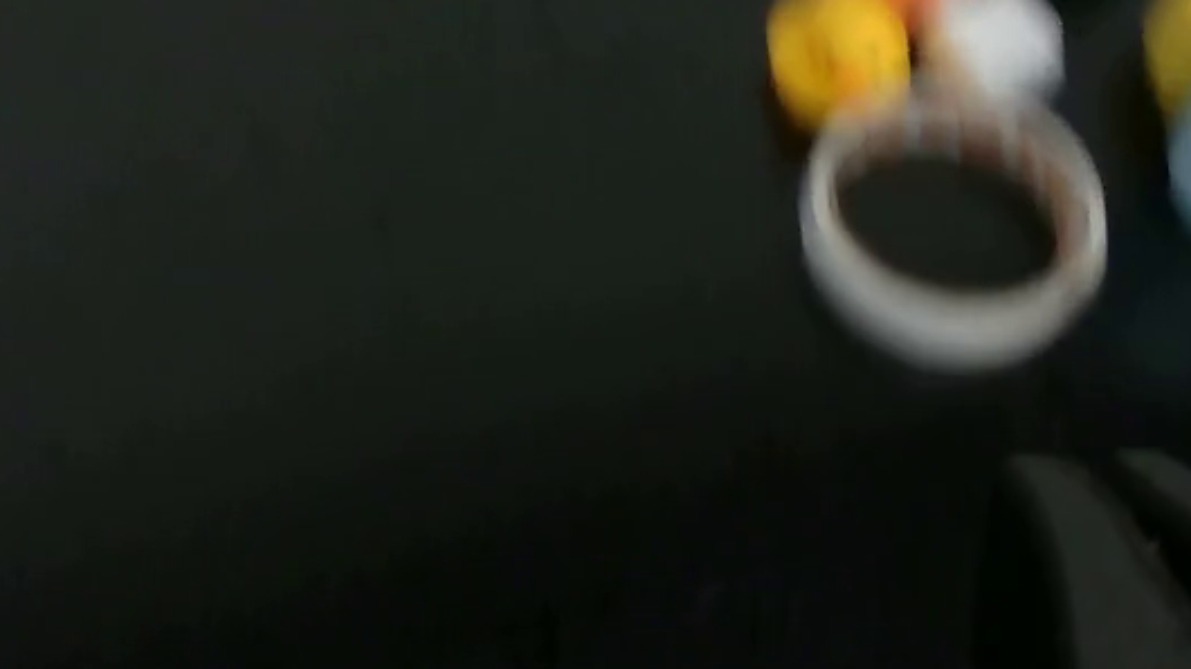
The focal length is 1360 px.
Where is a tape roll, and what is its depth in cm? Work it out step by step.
Location: (931, 328)
Opposite edges: (801, 232), (1104, 232)
Apparent size = 1104 − 801 = 303 px
Actual size ≈ 10.1 cm
Distance from the camera = focal length × actual size ÷ apparent size = 1360 × 10.1 ÷ 303 = 45.3 cm
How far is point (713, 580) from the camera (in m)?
0.391
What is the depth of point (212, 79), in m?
0.479
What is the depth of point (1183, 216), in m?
0.476
